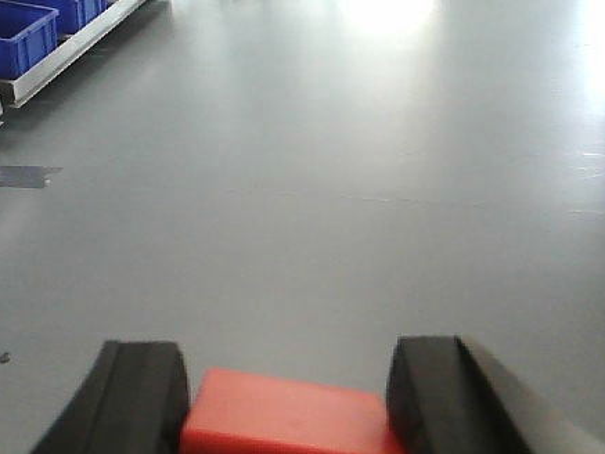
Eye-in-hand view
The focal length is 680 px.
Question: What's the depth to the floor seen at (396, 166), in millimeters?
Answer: 2146 millimeters

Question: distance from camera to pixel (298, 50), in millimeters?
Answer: 3073 millimeters

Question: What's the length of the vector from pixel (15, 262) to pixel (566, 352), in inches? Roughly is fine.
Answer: 56 inches

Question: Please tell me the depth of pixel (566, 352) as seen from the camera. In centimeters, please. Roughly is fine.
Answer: 147 centimeters

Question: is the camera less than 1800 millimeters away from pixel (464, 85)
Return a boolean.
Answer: false

